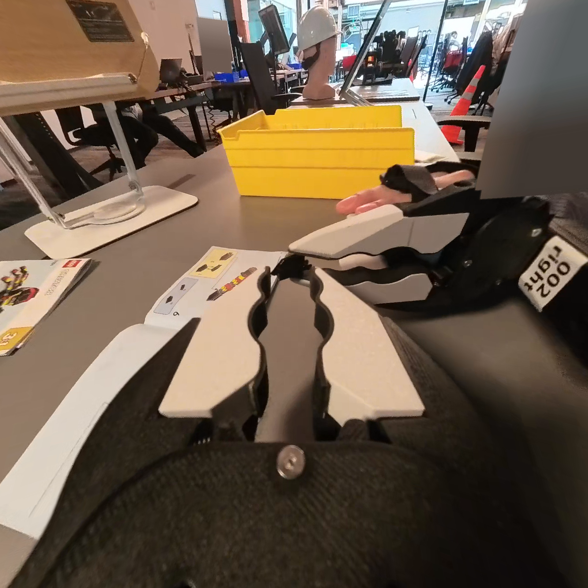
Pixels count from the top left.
Need the closer of the spot at (447,111) and the spot at (584,210) to the camera. Tell me briefly.
=> The spot at (584,210).
Which object has the greater depth, the spot at (214,172) or the spot at (436,423)? Tell me briefly.
=> The spot at (214,172).
Camera-to-spot at (131,235) range? Answer in a sentence.
=> It's 36.1 cm away.
the spot at (236,84) vs the spot at (283,411), which is further away
Tell me briefly.
=> Probably the spot at (236,84).
